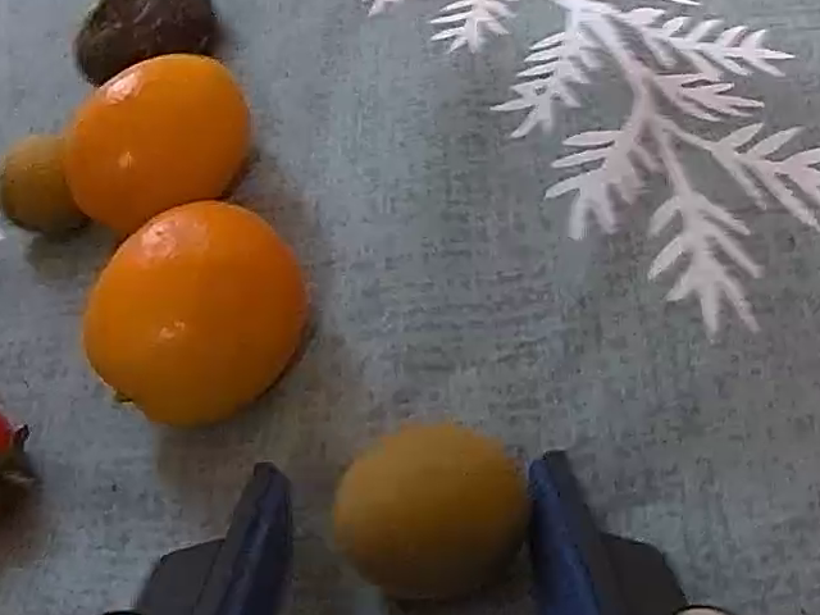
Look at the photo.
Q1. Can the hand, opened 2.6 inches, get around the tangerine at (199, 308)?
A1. Yes.

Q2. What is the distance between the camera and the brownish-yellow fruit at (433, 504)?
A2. ~4.2 inches.

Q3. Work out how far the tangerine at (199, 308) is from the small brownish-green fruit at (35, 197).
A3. ~3.0 inches.

